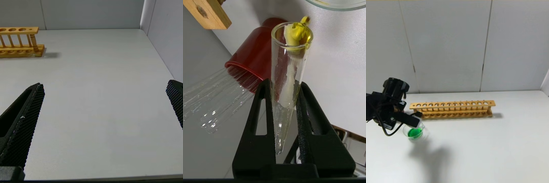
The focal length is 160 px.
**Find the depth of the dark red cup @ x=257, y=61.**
approximately 18.9 cm

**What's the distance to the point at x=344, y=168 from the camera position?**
approximately 6.7 cm

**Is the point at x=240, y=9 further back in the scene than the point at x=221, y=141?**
no

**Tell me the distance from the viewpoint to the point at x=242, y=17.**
approximately 26.4 cm

